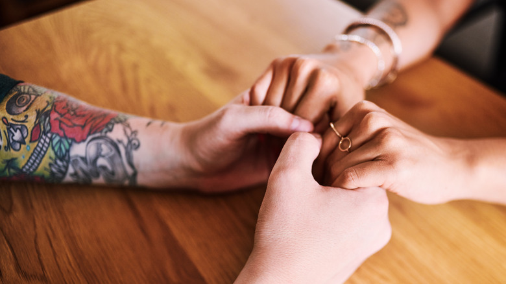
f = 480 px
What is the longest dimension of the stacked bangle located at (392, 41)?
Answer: roughly 5.7 centimetres
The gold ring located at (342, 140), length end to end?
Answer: roughly 2.3 centimetres
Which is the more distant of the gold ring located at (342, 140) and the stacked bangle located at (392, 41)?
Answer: the stacked bangle
